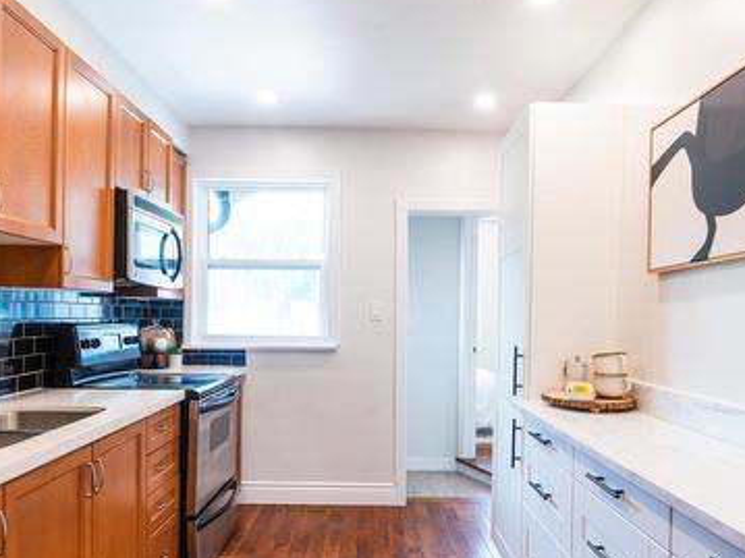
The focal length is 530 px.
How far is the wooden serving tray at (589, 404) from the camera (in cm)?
204.1
